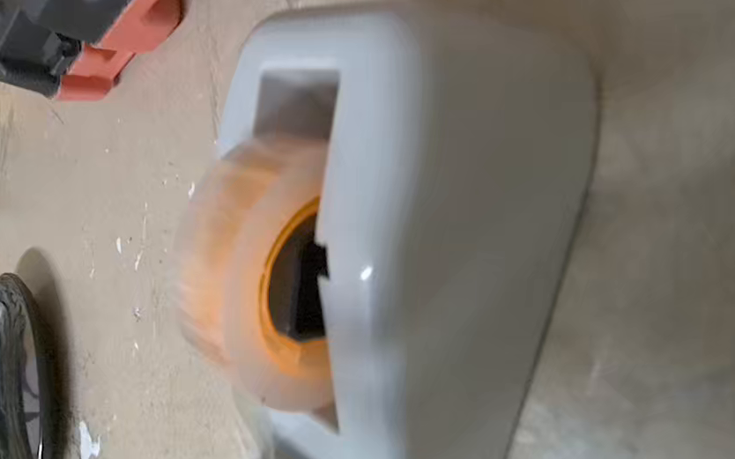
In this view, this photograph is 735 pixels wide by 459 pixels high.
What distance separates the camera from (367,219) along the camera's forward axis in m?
0.098

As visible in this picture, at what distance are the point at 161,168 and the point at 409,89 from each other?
6.81 inches

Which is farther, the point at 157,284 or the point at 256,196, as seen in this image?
the point at 157,284

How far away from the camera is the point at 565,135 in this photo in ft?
0.393

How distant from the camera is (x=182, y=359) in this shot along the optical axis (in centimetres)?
22.7

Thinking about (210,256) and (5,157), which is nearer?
(210,256)

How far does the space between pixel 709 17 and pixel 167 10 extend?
17.8 cm

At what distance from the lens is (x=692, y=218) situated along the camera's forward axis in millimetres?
117

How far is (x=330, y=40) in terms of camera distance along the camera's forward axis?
0.344ft

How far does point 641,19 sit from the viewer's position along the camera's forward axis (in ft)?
0.406

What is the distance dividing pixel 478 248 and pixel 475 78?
26mm

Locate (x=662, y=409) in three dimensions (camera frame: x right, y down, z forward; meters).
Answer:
(0.049, 0.030, 0.118)

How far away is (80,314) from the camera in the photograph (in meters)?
0.304

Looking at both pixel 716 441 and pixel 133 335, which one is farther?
pixel 133 335

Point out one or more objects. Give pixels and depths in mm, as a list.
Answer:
- grey tape dispenser (457, 292): 110 mm

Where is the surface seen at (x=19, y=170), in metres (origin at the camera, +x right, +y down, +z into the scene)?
(-0.252, -0.042, 0.390)

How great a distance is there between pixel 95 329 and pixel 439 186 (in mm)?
249

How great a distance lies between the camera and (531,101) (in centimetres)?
11.4
